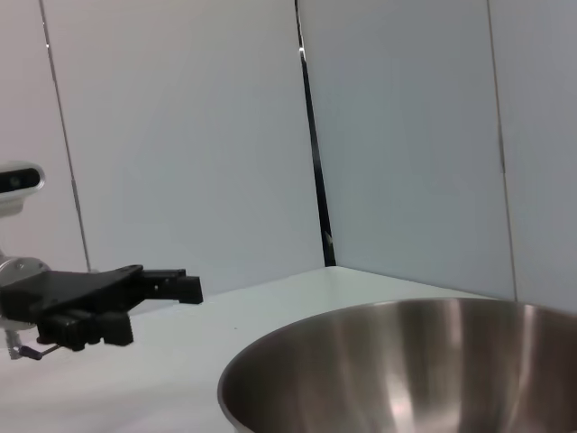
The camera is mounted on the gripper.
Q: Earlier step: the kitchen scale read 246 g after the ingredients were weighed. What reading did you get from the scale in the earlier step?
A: 246 g
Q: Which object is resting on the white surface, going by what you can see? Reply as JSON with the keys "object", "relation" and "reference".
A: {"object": "metal bowl", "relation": "on", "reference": "white surface"}
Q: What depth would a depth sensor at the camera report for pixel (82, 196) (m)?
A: 0.794 metres.
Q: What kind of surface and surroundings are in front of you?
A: A white surface enclosed by pale panels
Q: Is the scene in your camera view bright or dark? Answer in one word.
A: Bright
